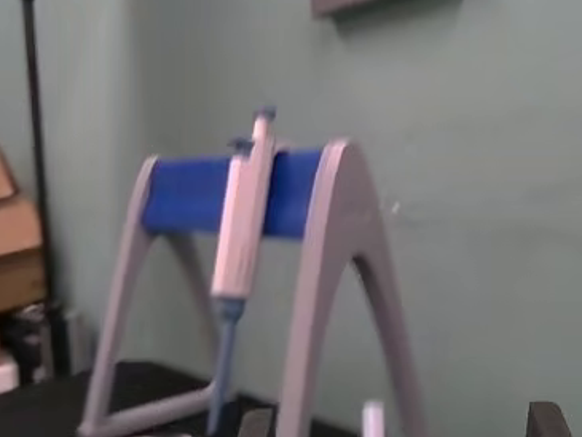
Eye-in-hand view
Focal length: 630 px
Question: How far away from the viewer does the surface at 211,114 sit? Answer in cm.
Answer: 122.5 centimeters.

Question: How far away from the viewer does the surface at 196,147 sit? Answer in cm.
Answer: 127.8 centimeters.

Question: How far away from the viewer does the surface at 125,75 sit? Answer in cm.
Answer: 148.2 centimeters.

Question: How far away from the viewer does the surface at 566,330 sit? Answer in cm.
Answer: 70.4 centimeters.

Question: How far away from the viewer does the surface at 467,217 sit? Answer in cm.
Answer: 79.5 centimeters.

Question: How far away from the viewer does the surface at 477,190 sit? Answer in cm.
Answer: 78.0 centimeters.

